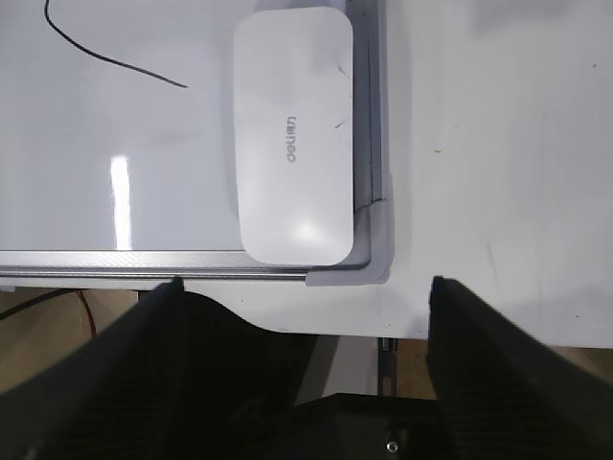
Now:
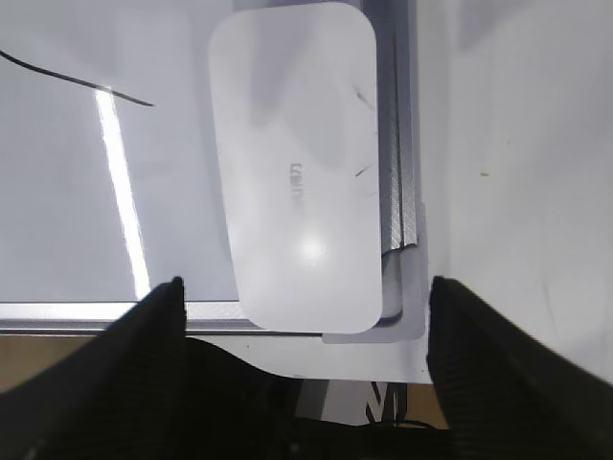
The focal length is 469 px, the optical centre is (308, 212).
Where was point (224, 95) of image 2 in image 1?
[242, 68]
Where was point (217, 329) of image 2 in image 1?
[220, 273]
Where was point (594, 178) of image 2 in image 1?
[522, 154]
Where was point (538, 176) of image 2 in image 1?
[479, 152]
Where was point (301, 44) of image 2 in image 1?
[300, 33]
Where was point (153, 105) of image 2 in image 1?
[187, 87]
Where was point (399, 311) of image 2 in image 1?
[369, 259]
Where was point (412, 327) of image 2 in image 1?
[378, 271]
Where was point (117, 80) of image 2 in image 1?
[161, 67]
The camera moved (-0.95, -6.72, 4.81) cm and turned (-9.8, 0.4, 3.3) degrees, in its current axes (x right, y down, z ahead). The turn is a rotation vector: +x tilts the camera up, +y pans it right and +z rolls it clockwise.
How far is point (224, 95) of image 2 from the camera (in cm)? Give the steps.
In image 1: (242, 68)
Lens distortion: small
Without the rotation = (242, 68) rotated by (9.8, -0.4, -3.3) degrees = (223, -21)
Shift in y = -21 - 95 = -116 px
Pixels from centre = -21 - 212 = -233 px
Depth = (focal length * move down - pixels from centre * move ahead) / shift = (469 * (-6.72) - (-233) * 4.81) / (-116) = (-3151.68 - (-1120.73)) / (-116) = -2030.95 / (-116) = 17.5 cm
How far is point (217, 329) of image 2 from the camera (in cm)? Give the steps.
In image 1: (220, 273)
Lens distortion: small
Without the rotation = (220, 273) rotated by (9.8, -0.4, -3.3) degrees = (219, 198)
Shift in y = 198 - 329 = -131 px
Pixels from centre = 198 - 212 = -14 px
Depth = (focal length * move down - pixels from centre * move ahead) / shift = (469 * (-6.72) - (-14) * 4.81) / (-131) = (-3151.68 - (-67.34)) / (-131) = -3084.34 / (-131) = 23.5 cm
